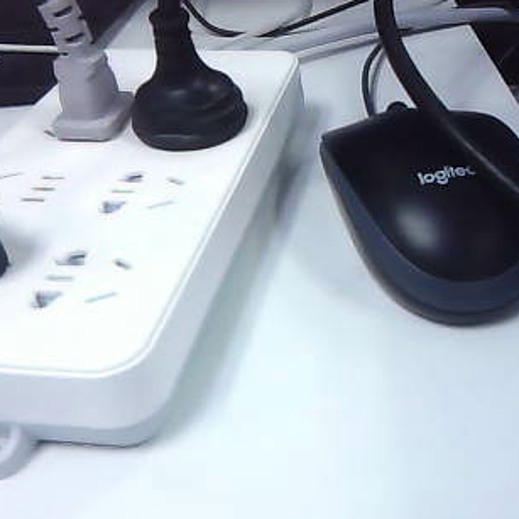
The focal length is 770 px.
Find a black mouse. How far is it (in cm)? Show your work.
Pixel: (437, 207)
Opposite edges: (371, 267), (470, 168)
Apparent span = √((470 - 371)² + (267 - 168)²) = 140 px
Real span ≈ 4.0 cm
Depth = focal length · real span / apparent span = 770 · 4.0 / 140 = 22.0 cm
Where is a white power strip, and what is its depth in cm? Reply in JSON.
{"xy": [56, 274], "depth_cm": 19.5}
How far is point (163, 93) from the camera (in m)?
0.24
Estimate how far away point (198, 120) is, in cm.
24.1
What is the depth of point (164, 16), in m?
0.23
